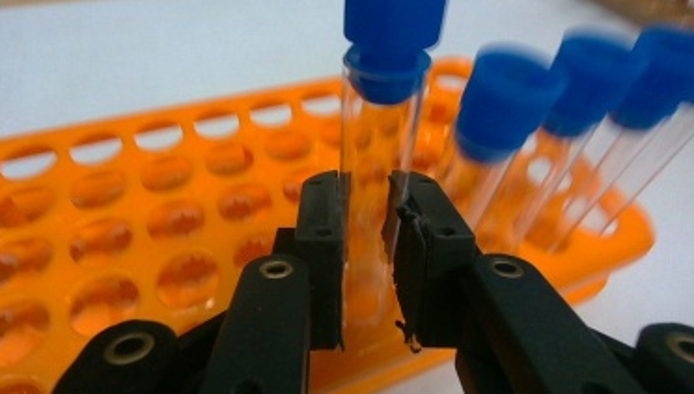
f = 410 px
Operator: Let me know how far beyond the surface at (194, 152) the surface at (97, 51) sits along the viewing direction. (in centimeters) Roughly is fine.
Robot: 13 centimetres
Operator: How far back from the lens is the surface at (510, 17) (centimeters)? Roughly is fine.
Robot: 36 centimetres
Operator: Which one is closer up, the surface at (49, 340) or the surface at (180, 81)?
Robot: The surface at (49, 340)
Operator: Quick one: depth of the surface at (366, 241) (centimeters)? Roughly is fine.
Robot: 8 centimetres
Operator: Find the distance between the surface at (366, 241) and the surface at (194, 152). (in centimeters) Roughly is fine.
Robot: 9 centimetres
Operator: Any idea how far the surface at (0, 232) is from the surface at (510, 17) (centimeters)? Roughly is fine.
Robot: 39 centimetres
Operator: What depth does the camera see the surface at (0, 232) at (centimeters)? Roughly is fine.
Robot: 12 centimetres
